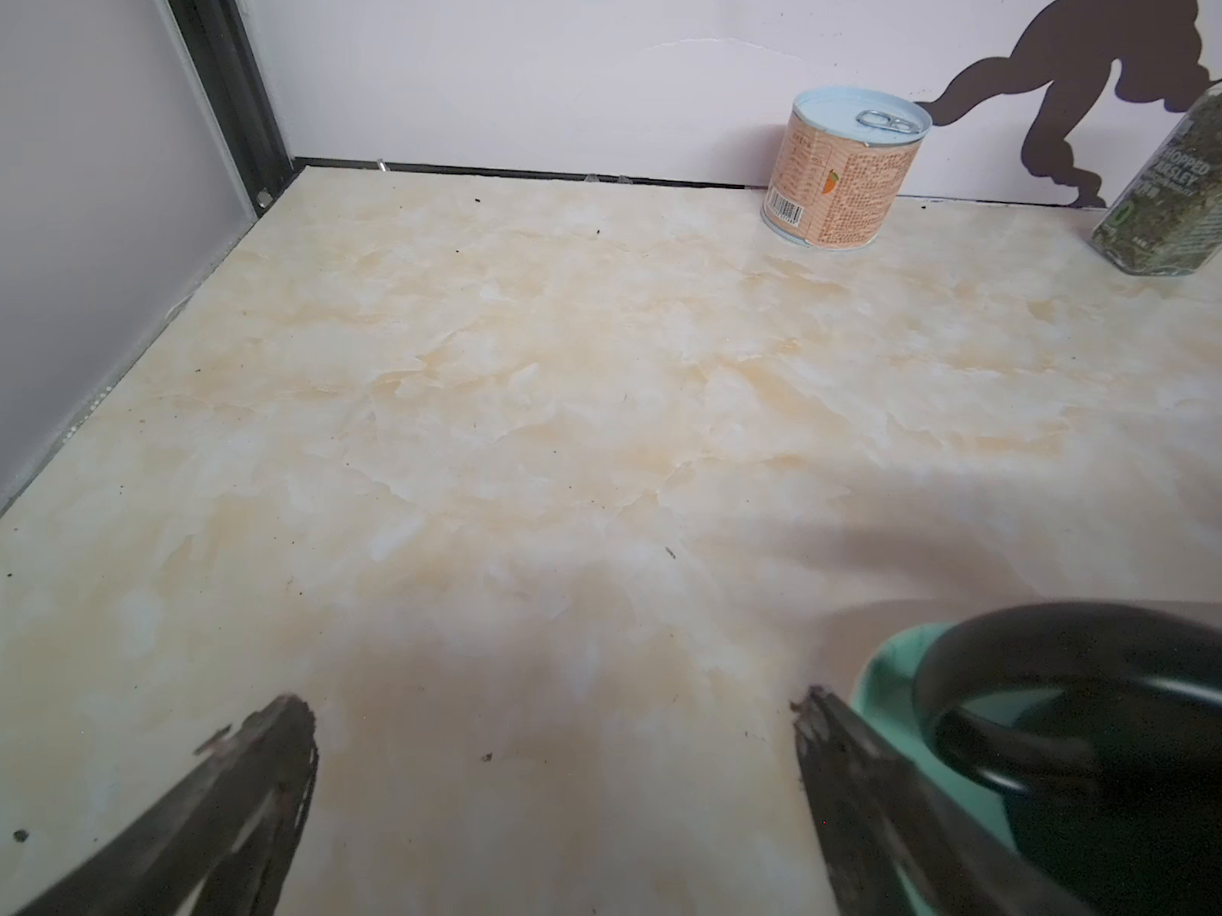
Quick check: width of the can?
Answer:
approximately 0.070 meters
